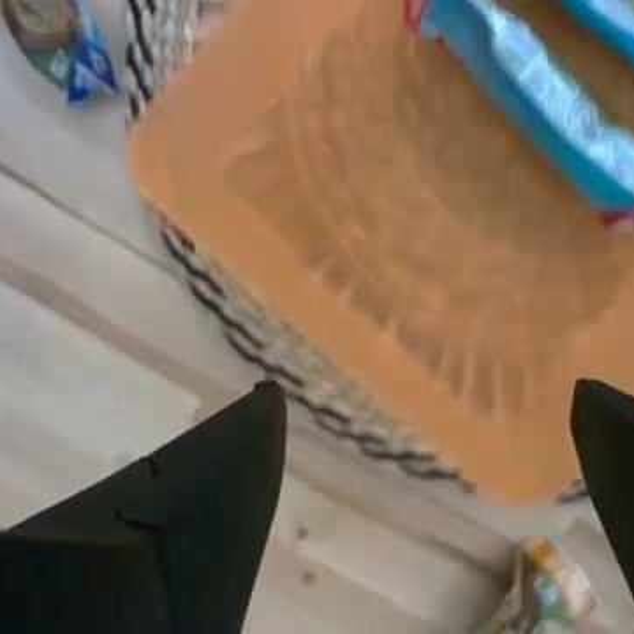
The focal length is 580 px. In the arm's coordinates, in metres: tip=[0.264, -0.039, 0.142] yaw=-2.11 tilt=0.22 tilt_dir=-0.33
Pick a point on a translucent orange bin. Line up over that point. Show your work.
Translucent orange bin: at (411, 265)
Going straight down, the gripper lands at: (428, 304)
Gap right in the picture ≈ -0.007 m
Gap up in the picture ≈ 0.018 m
Picture right, in the arm's axes = (cos(yaw), sin(yaw)) = (cos(-2.11), sin(-2.11)) = (-0.513, -0.858)
Picture up, in the arm's axes = (-sin(yaw), cos(yaw)) = (0.858, -0.513)
Move = gap right × picture right + gap up × picture up = -0.007 × (-0.513, -0.858) + 0.018 × (0.858, -0.513) = (0.019, -0.003) m
New position = tip + move = (0.264, -0.039) + (0.019, -0.003) = (0.283, -0.042) m
Length of the move = √(0.019² + (-0.003)²) = 0.019 m
Lined up to begin with (within 0.02 m)? 0.019 < 0.02, so yes
